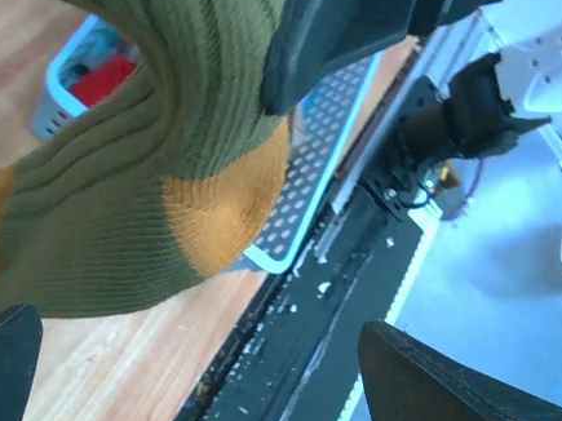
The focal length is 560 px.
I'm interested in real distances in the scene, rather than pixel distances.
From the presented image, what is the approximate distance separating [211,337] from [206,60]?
365mm

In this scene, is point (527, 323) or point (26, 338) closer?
point (26, 338)

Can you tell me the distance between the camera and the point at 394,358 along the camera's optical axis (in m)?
0.125

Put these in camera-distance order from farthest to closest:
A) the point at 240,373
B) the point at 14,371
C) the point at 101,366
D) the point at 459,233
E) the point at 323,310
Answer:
the point at 459,233 → the point at 323,310 → the point at 240,373 → the point at 101,366 → the point at 14,371

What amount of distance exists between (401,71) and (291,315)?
36.8cm

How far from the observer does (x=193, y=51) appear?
0.109 m

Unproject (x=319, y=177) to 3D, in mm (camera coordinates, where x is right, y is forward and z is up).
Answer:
(29, 452, 25)

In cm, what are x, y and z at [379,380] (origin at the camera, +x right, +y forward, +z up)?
(2.3, 13.3, -4.0)

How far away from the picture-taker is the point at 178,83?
0.117m

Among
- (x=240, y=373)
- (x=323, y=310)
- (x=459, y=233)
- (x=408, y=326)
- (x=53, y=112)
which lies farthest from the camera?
(x=459, y=233)

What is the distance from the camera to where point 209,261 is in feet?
0.433

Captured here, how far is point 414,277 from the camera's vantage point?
2.053 ft

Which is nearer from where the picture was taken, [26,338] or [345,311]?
[26,338]

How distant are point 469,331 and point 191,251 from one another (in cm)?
59.8

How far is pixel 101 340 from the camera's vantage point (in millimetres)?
386

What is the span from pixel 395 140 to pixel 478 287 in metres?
0.206

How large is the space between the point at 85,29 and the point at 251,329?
272 mm

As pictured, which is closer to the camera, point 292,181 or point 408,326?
point 292,181

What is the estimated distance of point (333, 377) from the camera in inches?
20.33

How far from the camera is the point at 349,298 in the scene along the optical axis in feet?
1.820

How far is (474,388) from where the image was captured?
0.099 metres

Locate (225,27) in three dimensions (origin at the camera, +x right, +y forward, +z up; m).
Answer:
(-0.011, 0.107, 0.034)

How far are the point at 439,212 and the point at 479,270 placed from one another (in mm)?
91
